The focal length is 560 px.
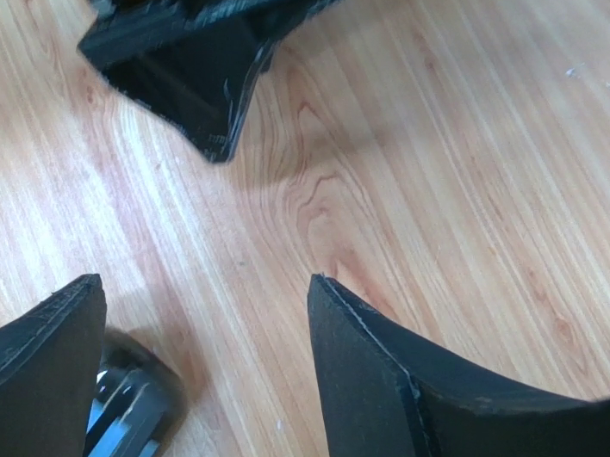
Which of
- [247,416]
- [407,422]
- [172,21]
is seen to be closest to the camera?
[407,422]

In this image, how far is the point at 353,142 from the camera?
0.981 feet

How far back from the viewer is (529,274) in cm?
29.5

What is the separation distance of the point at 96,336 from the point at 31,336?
0.137 ft

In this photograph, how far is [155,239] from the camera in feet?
0.963

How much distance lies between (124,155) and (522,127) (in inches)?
8.16

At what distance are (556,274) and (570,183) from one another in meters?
0.046

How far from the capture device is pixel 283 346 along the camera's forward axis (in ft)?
0.953

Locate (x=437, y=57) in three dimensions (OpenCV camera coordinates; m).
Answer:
(0.066, -0.089, 0.303)

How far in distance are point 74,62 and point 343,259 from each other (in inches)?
7.37

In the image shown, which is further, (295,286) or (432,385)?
(295,286)

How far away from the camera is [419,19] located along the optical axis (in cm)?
30.5

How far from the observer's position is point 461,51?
30.4 cm

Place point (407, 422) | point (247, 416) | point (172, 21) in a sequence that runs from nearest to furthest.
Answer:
point (407, 422), point (172, 21), point (247, 416)

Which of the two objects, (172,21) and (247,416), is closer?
(172,21)

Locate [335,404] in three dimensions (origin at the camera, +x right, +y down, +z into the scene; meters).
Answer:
(0.006, 0.037, 0.120)

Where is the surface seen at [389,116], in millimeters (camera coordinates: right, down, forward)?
(42, -58, 300)

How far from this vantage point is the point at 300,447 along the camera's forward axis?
0.940ft

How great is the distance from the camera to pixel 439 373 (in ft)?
0.284

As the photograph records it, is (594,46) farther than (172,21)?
Yes

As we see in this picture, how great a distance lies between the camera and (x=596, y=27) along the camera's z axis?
30.5 centimetres

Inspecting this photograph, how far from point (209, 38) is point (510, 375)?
21.5 centimetres
